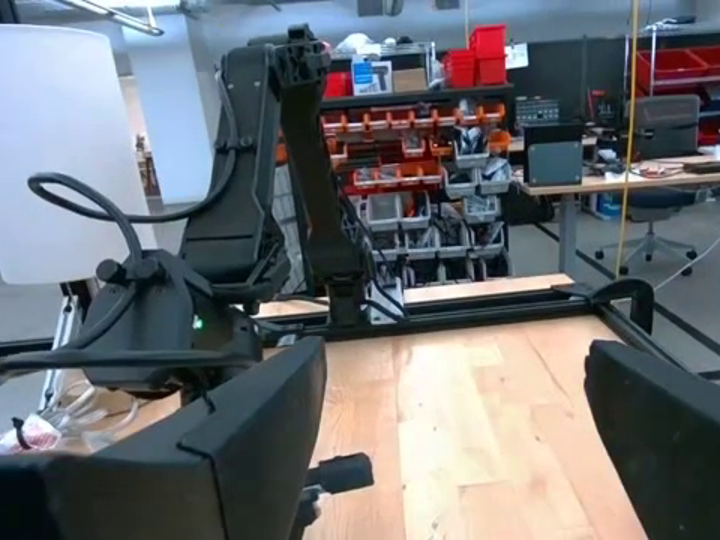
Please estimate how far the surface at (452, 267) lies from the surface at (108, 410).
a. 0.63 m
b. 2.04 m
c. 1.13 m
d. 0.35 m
b

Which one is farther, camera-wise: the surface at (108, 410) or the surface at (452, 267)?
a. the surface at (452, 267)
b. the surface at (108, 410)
a

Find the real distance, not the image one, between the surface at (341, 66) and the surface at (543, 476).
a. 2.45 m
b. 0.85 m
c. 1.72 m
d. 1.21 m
a

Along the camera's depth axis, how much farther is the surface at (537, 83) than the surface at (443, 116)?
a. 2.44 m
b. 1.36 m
a

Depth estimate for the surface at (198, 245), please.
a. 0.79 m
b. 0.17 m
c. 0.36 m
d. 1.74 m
c

